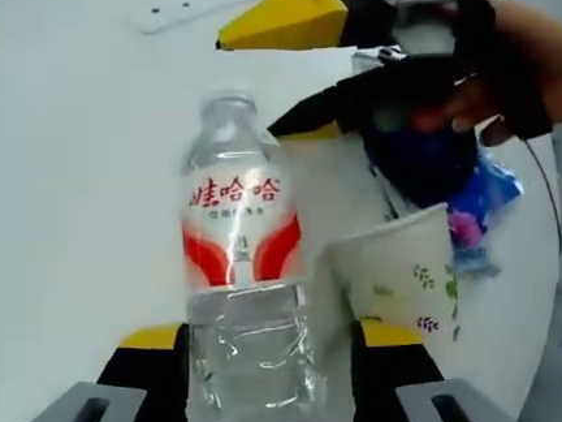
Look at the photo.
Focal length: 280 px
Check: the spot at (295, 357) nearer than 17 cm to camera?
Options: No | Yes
Yes

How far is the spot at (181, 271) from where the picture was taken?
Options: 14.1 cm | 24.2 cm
14.1 cm

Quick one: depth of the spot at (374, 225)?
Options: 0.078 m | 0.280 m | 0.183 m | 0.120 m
0.183 m

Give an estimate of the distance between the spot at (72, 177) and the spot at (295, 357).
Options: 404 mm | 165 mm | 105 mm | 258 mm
165 mm

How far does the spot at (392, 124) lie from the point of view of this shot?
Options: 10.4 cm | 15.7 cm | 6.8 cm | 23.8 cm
15.7 cm

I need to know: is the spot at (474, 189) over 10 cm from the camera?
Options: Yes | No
Yes

